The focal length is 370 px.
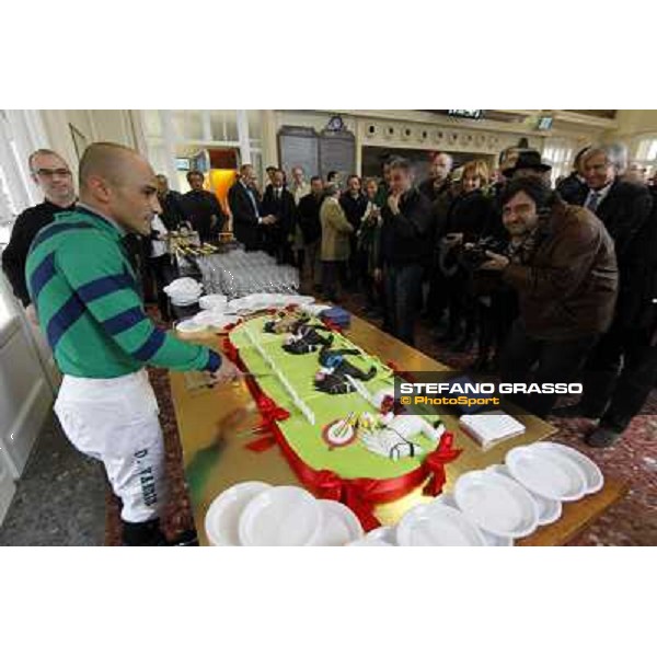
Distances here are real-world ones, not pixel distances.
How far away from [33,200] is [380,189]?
111 inches

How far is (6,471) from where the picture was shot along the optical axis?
5.63ft

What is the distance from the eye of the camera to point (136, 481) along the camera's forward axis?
1.19 m

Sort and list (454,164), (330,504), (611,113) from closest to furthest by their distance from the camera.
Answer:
(330,504) → (454,164) → (611,113)

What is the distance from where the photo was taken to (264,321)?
182 cm

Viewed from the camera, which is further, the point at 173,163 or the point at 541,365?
the point at 173,163

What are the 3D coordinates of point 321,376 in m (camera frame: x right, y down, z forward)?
(-0.02, 0.17, 1.29)

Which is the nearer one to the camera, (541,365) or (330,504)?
(330,504)

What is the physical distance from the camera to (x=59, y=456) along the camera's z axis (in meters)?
1.97

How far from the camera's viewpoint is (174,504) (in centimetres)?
164

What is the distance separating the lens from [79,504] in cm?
169

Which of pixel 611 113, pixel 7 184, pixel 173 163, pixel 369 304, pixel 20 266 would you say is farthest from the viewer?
pixel 611 113

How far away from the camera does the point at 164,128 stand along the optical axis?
5.71m

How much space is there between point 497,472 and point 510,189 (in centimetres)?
127

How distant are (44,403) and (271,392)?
1.83 metres

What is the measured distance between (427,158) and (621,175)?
697 centimetres

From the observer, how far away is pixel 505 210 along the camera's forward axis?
1.70m

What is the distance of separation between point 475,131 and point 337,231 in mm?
6594

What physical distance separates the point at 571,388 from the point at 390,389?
146cm

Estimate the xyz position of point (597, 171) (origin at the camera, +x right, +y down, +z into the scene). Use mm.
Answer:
(1458, -852, 2014)

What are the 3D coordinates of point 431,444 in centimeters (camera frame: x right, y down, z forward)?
(28, 31, 101)

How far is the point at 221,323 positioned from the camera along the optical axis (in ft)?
6.35

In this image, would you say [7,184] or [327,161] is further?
[327,161]
